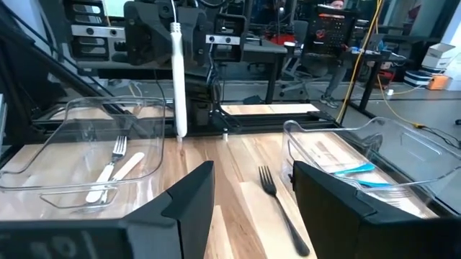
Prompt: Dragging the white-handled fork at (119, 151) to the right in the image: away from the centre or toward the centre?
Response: Toward the centre

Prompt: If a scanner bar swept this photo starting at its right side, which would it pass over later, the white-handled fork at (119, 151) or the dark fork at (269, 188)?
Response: The white-handled fork

